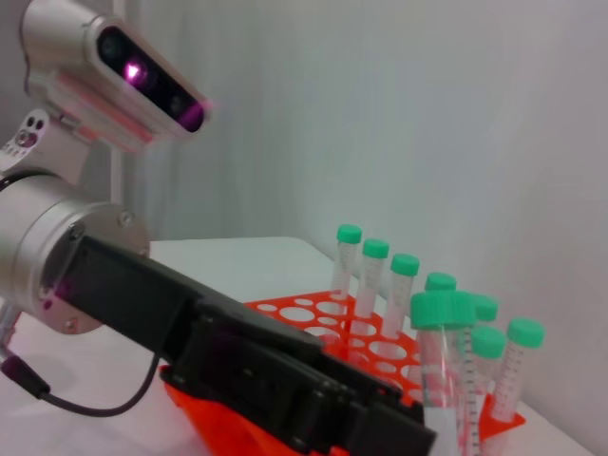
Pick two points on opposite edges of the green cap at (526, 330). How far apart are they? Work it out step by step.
Actual span ~ 1.8 cm
Opposite edges: (523, 346), (529, 319)
Apparent span = sqrt((529 - 523)**2 + (346 - 319)**2) = 28 px
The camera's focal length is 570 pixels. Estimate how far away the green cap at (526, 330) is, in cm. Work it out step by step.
Depth = focal length * actual span / apparent span = 570 * 1.8 / 28 = 36.6 cm
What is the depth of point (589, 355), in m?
0.459
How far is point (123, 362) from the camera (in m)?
0.459
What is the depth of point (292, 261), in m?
0.718
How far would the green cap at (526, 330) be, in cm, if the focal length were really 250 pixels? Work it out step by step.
Depth = focal length * actual span / apparent span = 250 * 1.8 / 28 = 16.1 cm
